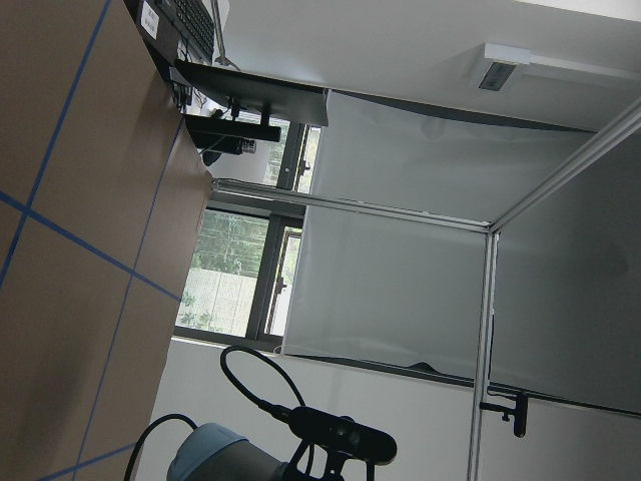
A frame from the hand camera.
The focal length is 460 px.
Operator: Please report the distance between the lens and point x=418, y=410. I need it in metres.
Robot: 2.476 metres.
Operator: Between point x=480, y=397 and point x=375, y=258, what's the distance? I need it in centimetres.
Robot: 159.1 centimetres.
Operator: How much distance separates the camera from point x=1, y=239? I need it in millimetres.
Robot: 592 millimetres.
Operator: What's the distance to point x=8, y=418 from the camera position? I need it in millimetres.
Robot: 673 millimetres.
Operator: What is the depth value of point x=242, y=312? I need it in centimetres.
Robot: 290.6 centimetres.
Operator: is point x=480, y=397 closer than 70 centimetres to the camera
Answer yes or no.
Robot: No.
